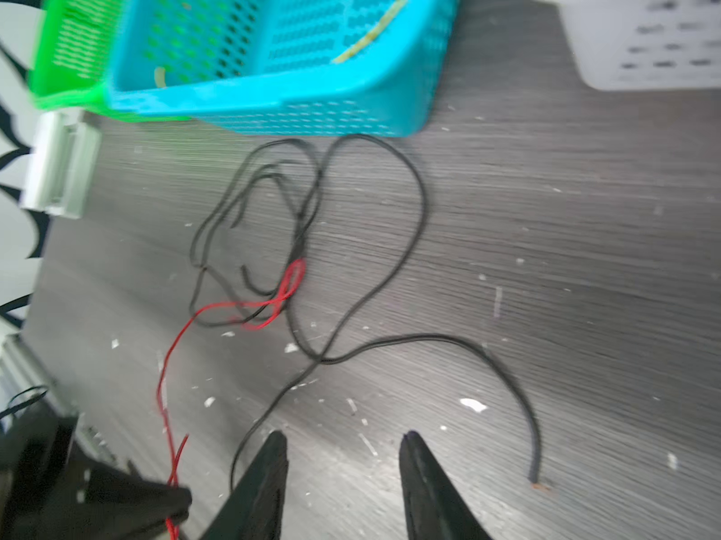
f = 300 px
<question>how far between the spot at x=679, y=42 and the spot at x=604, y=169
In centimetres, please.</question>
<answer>6 centimetres.</answer>
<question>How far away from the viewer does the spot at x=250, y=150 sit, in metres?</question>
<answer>0.30 metres.</answer>
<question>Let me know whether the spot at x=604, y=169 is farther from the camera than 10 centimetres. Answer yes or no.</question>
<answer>Yes.</answer>
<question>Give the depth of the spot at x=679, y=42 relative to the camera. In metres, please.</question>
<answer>0.12 metres.</answer>
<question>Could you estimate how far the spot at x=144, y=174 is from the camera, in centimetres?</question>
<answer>40 centimetres.</answer>
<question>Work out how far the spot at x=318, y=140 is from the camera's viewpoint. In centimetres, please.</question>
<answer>26 centimetres.</answer>
